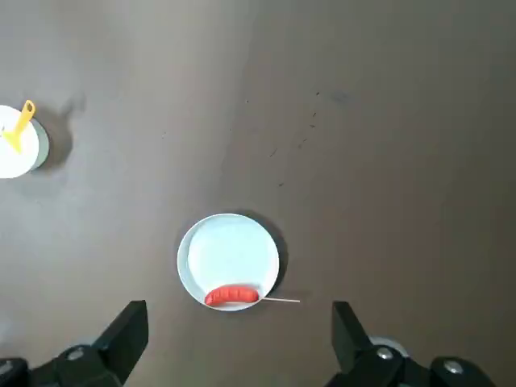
**Question:** Estimate the straight-line distance from the gripper tips to the sausage. Answer in a sentence.
**Answer:** The sausage lies roughly 0.427m from the fingertips.

**Question:** How much space is there between your fingertips and the plate at <226, 249>? Answer in a sentence.
**Answer:** From the fingertips, the distance to the plate at <226, 249> comes to 0.423m.

